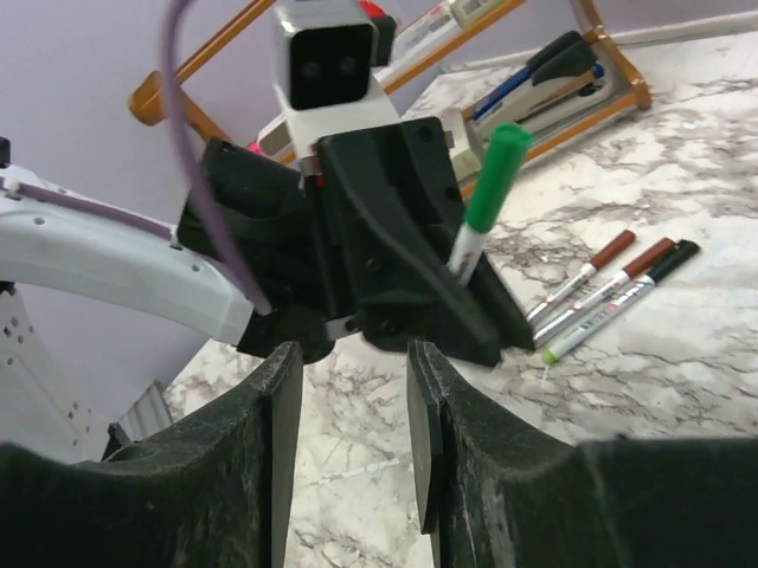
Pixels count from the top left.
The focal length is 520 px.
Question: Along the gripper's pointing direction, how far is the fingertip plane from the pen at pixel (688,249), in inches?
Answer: 7.1in

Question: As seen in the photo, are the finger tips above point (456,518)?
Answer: yes

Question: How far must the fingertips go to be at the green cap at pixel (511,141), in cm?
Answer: 7.5cm

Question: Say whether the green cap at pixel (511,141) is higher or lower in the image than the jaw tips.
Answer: higher

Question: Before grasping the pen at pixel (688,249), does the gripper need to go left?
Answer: no

